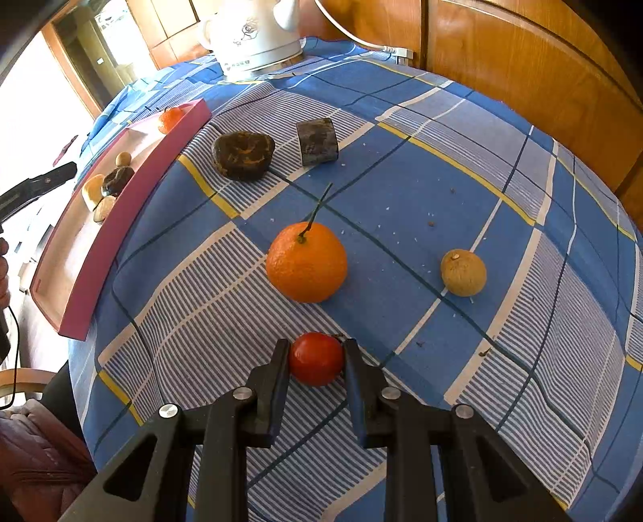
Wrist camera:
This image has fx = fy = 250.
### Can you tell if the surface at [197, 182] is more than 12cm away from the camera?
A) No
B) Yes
B

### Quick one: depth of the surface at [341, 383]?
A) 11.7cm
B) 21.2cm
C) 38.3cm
A

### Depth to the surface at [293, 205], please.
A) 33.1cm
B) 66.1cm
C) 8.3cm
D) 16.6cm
D

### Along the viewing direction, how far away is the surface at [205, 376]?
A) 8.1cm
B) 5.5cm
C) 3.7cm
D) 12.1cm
D

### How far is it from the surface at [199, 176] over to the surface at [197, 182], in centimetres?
0.6cm

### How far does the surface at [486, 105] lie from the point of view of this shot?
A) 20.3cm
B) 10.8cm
A

